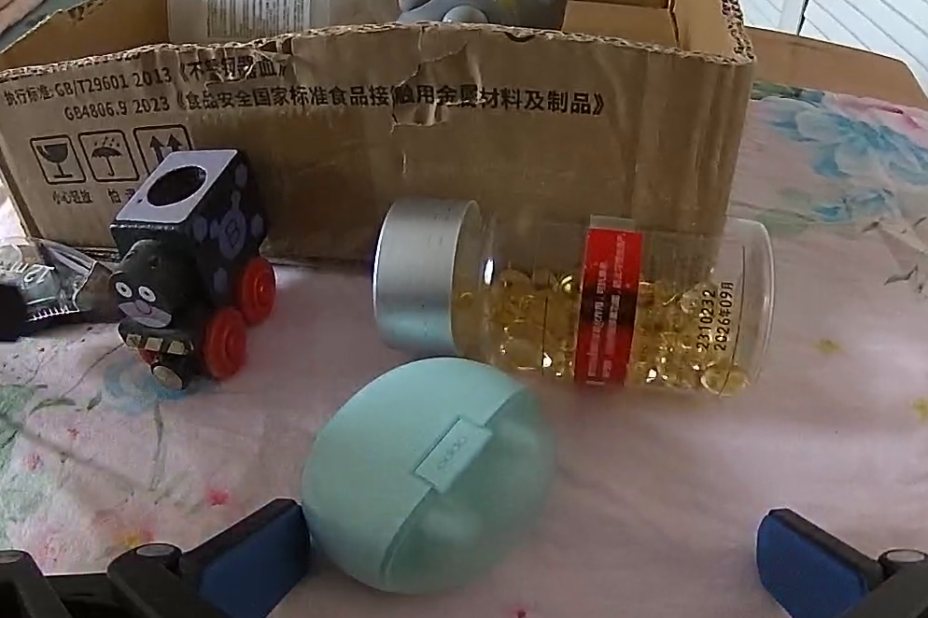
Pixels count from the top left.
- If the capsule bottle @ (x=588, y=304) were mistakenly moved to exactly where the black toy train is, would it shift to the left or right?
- Left
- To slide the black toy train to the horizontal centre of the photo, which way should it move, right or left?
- Right
